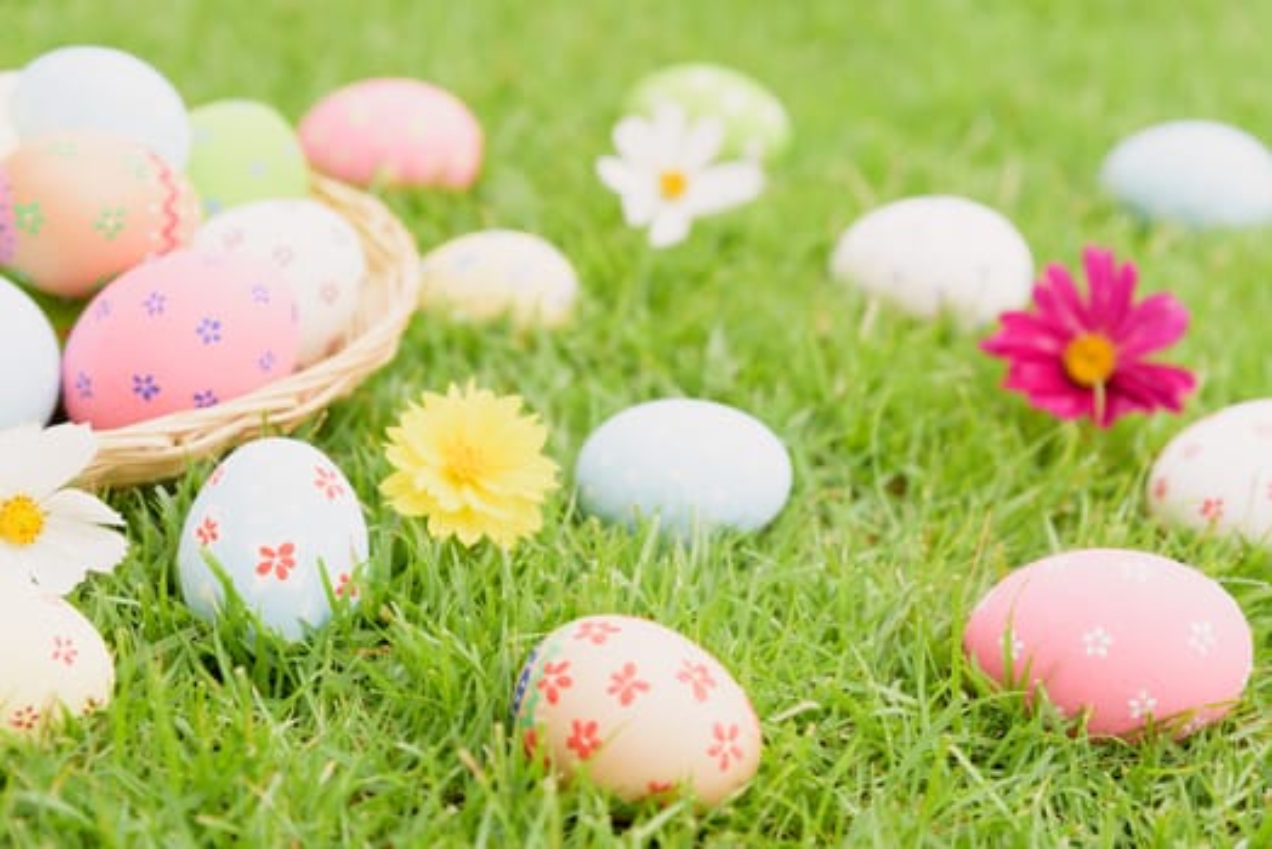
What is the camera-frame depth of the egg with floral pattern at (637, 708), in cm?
70.2
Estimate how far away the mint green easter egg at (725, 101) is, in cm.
104.9
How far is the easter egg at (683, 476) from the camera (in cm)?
79.1
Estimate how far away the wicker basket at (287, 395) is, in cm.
77.9
